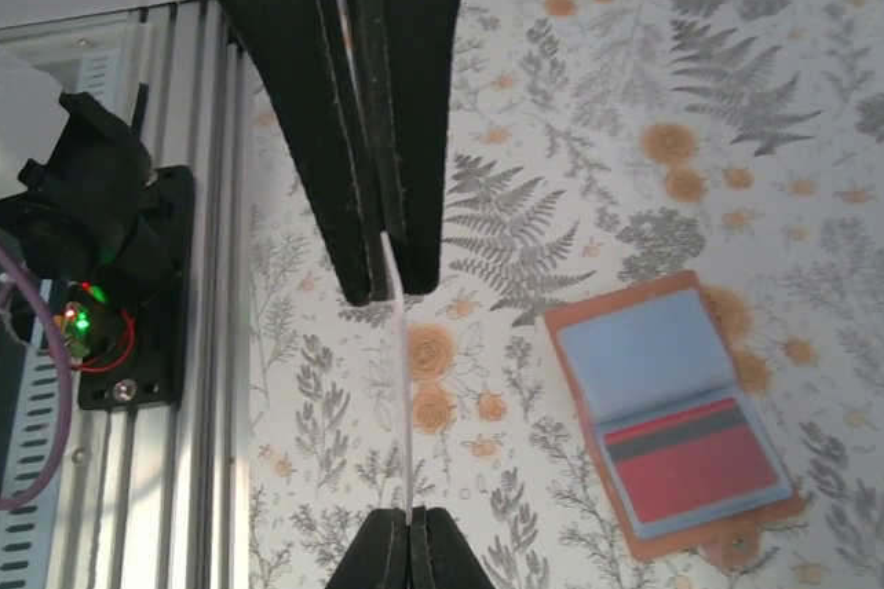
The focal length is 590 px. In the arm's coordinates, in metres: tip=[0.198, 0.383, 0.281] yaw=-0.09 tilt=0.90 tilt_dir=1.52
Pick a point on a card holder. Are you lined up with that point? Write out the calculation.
Card holder: at (696, 482)
Going straight down, the gripper lands at: (416, 538)
Error right in the picture ≈ 0.143 m
Error up in the picture ≈ 0.059 m
Picture right, in the arm's axes = (cos(yaw), sin(yaw)) = (cos(-0.09), sin(-0.09)) = (0.996, -0.090)
Picture up, in the arm's axes = (-sin(yaw), cos(yaw)) = (0.090, 0.996)
Move = error right × picture right + error up × picture up = 0.143 × (0.996, -0.090) + 0.059 × (0.090, 0.996) = (0.148, 0.046) m
New position = tip + move = (0.198, 0.383) + (0.148, 0.046) = (0.346, 0.429) m
Length of the move = √(0.148² + 0.046²) = 0.155 m
Lined up (within 0.02 m)? 0.155 ≥ 0.02, so no
